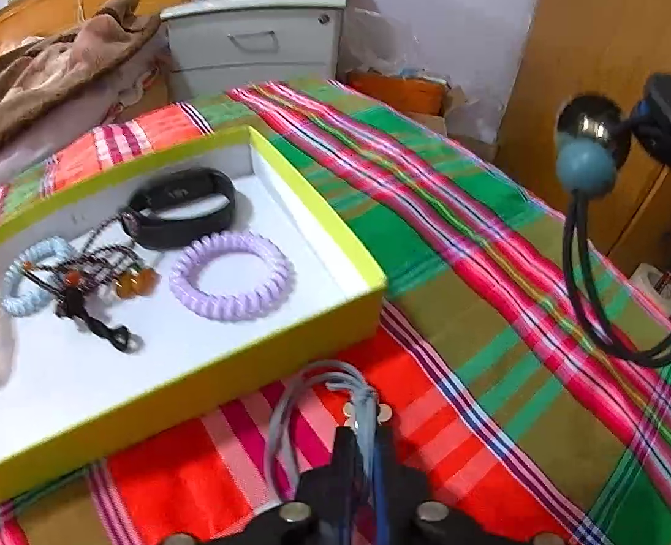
At what distance from the camera does the blue bead @ (585, 167) appear? Answer in a sentence.

Seen from the camera, the blue bead @ (585, 167) lies at a depth of 0.066 m.

farther from camera: pixel (174, 422) or the yellow-green tray @ (318, 213)? Answer in a sentence.

Between pixel (174, 422) and the yellow-green tray @ (318, 213), the object deeper in the scene is the yellow-green tray @ (318, 213).

Range to pixel (425, 249)? Tell me briefly.

The distance from the camera to pixel (425, 249) is 0.195 m.

Depth estimate for pixel (223, 127), please. Tell me briefly.

The distance from the camera to pixel (223, 127) is 0.285 m.

Where along the depth axis is pixel (148, 517), counting from the camera? Answer in a sentence.

The estimated depth of pixel (148, 517) from the camera is 0.096 m.

In the actual world, the yellow-green tray @ (318, 213) is how far from pixel (223, 127)? Answer in a sentence.

The Euclidean distance from the yellow-green tray @ (318, 213) to pixel (223, 127) measures 0.174 m.

Camera-to-pixel (413, 422) range? Tell me briefly.

Along the camera's viewing axis, pixel (413, 422) is 0.129 m out.

Which has the lower depth value, pixel (403, 476) or pixel (179, 275)? Answer in a sentence.

Weighing pixel (403, 476) against pixel (179, 275) for camera distance, the nearer is pixel (403, 476).

